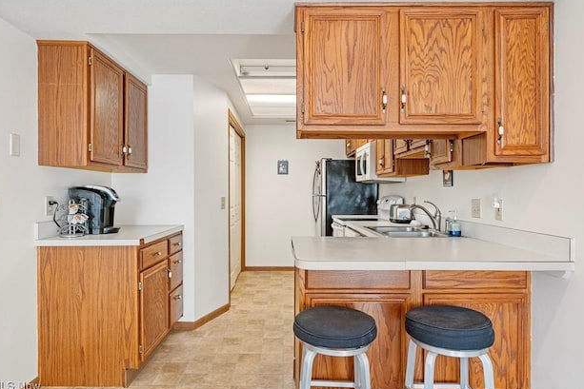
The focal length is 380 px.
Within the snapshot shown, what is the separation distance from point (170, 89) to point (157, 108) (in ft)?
0.63

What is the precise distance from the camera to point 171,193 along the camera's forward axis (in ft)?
10.4

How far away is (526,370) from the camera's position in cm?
185

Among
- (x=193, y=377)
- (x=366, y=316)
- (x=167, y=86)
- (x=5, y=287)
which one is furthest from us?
(x=167, y=86)

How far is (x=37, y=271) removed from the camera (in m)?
2.20

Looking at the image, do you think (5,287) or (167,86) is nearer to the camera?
(5,287)

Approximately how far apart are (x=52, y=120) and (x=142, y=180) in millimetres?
990

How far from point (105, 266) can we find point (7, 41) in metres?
1.32

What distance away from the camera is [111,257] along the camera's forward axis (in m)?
2.23

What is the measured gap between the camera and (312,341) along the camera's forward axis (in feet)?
4.81

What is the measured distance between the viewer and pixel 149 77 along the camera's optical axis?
3148mm

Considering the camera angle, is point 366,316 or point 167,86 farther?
point 167,86

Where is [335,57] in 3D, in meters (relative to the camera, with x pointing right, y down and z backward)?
(0.21, -0.65, -1.78)

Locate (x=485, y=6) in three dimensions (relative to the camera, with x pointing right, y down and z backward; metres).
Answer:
(0.91, -0.89, -1.77)

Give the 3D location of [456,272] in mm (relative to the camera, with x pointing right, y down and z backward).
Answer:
(783, 371, -1785)

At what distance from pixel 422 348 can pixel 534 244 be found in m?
0.78

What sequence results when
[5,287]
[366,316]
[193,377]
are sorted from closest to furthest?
[366,316]
[5,287]
[193,377]

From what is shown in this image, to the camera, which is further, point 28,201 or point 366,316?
point 28,201

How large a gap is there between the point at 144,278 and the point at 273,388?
3.38 feet

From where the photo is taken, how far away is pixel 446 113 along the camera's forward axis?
1793 mm

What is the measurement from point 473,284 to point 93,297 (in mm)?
2082

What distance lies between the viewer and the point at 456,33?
1.78 m

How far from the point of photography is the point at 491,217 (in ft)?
7.44
